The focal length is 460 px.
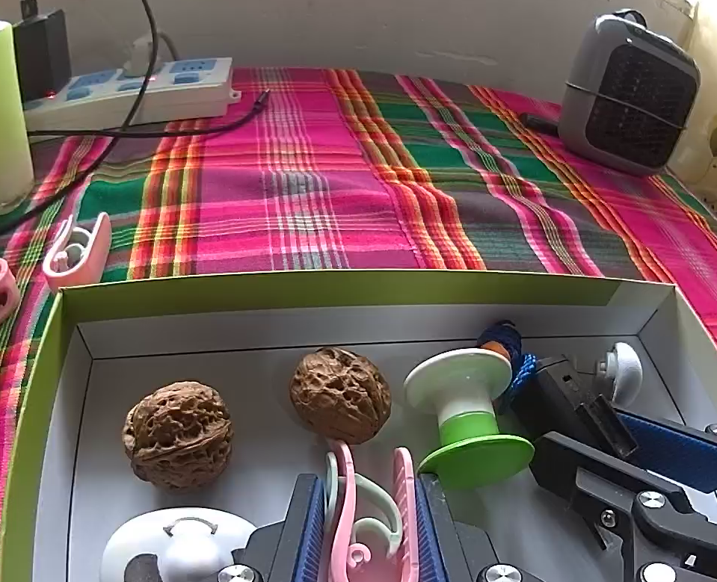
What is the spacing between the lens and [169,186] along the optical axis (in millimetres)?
221

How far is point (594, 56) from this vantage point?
0.29 m

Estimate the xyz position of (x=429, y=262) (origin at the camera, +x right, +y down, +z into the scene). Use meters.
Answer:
(0.032, -0.013, 0.205)

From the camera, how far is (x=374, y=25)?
1.468ft

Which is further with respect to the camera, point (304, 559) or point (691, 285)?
point (691, 285)

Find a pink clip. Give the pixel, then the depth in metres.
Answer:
(367, 567), 0.098 metres

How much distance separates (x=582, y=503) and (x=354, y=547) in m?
0.06

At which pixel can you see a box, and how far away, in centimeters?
(345, 291), 14.4 centimeters

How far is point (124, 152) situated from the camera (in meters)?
0.25

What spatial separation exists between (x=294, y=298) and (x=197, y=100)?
217 mm

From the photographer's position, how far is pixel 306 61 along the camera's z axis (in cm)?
46.1

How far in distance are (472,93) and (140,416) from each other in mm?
422

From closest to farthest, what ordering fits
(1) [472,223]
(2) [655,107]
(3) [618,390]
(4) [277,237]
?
(3) [618,390] → (4) [277,237] → (1) [472,223] → (2) [655,107]

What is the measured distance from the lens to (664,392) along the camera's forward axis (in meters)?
0.17

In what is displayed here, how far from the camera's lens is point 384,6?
434 millimetres

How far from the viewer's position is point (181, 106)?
28.4 centimetres

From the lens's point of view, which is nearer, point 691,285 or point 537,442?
point 537,442

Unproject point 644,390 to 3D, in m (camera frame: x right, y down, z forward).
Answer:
(0.124, 0.038, 0.168)

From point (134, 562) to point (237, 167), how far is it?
0.21m
